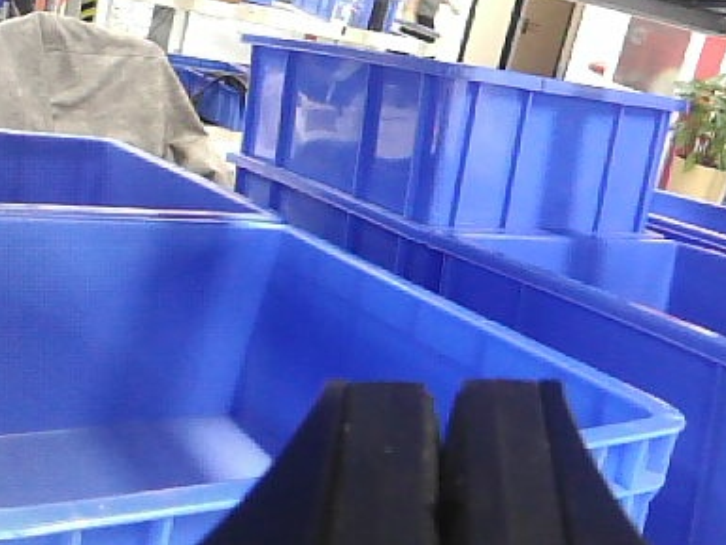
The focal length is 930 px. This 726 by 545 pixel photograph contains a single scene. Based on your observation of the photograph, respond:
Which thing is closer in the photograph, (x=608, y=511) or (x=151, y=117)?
(x=608, y=511)

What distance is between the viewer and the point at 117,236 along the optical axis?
0.666 m

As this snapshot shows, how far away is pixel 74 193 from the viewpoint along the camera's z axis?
42.70 inches

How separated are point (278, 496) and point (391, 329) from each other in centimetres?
49.6

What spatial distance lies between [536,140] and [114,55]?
1.422m

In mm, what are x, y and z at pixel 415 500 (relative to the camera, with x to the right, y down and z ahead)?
(5, 22, 93)

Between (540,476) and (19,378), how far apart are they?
61.6cm

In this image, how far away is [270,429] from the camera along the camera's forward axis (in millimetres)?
699

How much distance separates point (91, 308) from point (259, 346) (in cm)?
12.8

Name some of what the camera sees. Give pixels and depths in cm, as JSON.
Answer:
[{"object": "empty blue tub", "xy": [127, 368], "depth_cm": 69.6}]

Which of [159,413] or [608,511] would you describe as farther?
[159,413]

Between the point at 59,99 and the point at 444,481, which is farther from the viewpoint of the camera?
the point at 59,99

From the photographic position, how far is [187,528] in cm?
31.9

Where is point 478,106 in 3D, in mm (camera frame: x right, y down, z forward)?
(109, -156, 860)

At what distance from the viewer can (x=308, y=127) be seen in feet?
3.398

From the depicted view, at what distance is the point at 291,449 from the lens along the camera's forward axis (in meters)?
0.104

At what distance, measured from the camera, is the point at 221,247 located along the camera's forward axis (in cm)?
70.5

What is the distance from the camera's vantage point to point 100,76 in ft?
6.748
